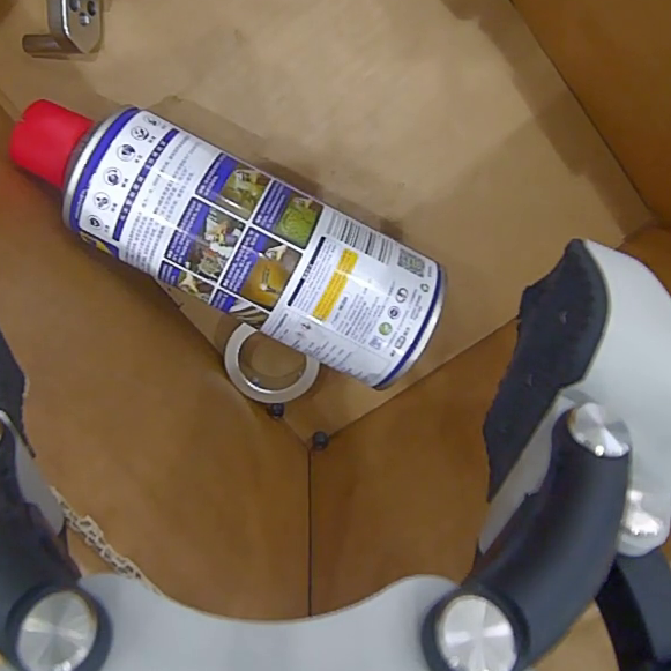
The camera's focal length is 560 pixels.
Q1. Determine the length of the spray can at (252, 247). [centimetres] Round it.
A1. 19 cm

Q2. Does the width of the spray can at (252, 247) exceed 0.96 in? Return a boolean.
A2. True

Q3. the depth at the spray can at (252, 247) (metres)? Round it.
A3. 0.22 m

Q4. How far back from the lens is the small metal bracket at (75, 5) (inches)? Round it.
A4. 9 in

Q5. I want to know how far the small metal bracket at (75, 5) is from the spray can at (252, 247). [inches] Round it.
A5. 5 in

